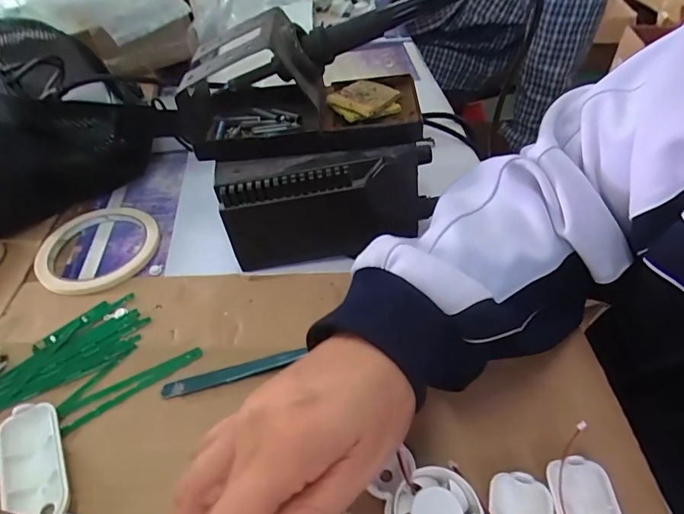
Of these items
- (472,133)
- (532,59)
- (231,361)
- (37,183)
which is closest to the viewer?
(231,361)

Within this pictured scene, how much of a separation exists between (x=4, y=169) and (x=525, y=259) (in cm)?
40.0

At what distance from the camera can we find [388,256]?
0.803ft

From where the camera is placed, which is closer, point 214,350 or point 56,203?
point 214,350

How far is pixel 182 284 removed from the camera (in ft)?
1.130

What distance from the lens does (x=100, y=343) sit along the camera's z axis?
1.012 feet

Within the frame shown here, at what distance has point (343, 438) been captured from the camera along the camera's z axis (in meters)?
0.190

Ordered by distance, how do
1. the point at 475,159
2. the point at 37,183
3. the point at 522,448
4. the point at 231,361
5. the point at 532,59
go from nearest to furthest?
the point at 522,448 → the point at 231,361 → the point at 37,183 → the point at 475,159 → the point at 532,59

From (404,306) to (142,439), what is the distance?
0.172 meters

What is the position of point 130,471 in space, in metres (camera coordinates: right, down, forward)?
(-0.117, 0.119, 0.251)

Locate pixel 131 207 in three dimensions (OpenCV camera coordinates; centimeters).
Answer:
(-19.0, -4.4, 40.8)

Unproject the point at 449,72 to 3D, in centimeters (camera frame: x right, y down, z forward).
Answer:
(21.9, -37.7, 92.8)

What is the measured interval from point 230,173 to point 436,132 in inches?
9.37

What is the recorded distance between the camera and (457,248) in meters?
0.268

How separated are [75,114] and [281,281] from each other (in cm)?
22.6

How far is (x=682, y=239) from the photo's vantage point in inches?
9.43

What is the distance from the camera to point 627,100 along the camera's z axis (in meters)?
0.273

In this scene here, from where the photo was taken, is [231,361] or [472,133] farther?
[472,133]

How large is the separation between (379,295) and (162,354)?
6.28 inches

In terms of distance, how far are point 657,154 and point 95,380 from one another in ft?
1.184

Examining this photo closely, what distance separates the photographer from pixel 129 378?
0.947ft

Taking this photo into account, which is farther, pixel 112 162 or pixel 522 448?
pixel 112 162

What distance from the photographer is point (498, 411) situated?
0.883 feet
